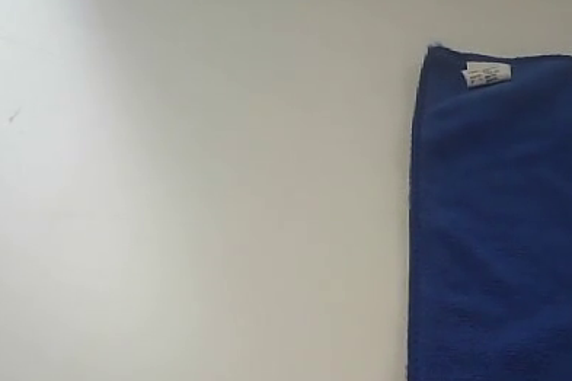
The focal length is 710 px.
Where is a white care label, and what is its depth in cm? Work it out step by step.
Position in the image: (479, 71)
Edges: (462, 74), (510, 74)
Size in pixels = 510 - 462 = 48 px
Physical size ≈ 2.9 cm
Depth = focal length × physical size / size in pixels = 710 × 2.9 / 48 = 42.9 cm
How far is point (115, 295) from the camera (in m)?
0.365
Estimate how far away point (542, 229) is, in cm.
38.0
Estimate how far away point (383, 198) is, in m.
0.401
